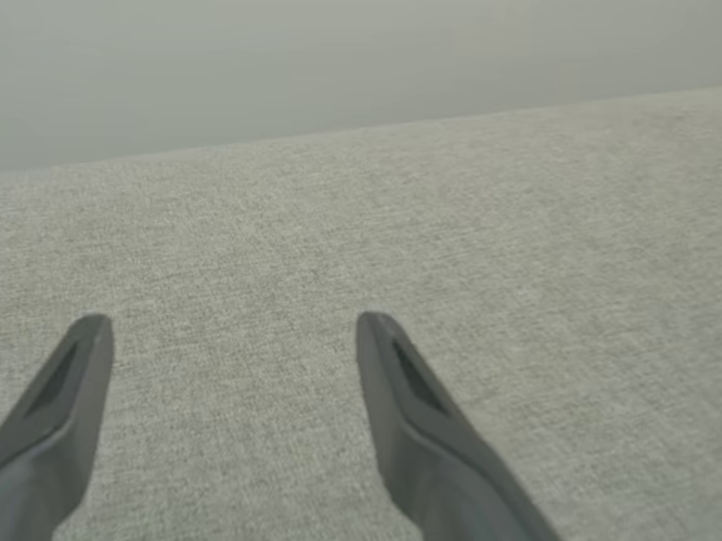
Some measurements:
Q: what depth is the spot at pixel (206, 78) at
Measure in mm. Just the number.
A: 504
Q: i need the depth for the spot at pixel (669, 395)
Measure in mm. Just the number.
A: 176
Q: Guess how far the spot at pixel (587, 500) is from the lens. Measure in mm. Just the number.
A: 146
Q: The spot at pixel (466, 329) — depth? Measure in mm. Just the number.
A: 187
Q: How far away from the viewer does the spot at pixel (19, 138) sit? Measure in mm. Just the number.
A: 468
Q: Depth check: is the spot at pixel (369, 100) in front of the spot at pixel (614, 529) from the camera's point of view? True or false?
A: False
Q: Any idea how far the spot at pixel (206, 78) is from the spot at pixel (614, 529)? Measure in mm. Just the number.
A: 460
